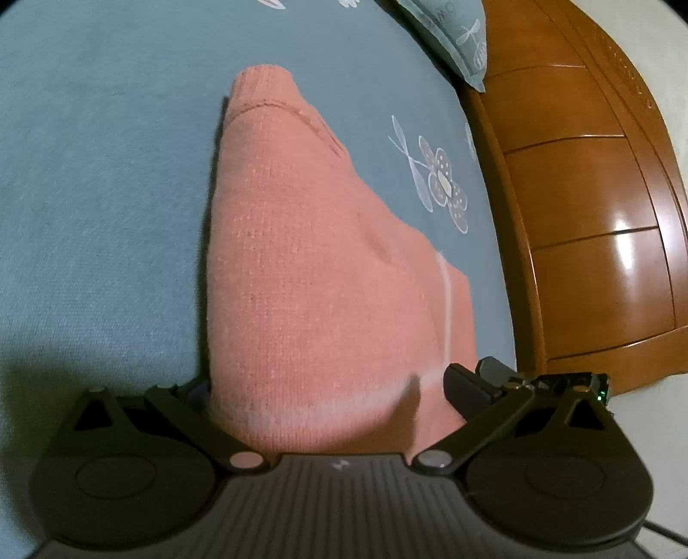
Which object, the spot at column 504, row 348 or the spot at column 221, row 262, has more distance to the camera? -> the spot at column 504, row 348
If you measured from the camera, would the pillow near column 451, row 29 or the spot at column 519, row 126 be closer? -> the pillow near column 451, row 29
distance the spot at column 553, row 164 and the pillow near column 451, row 29
Round it. Write numbers in words. -> forty centimetres
Which is nearer in depth, the spot at column 553, row 164 or the spot at column 295, row 265? -> the spot at column 295, row 265
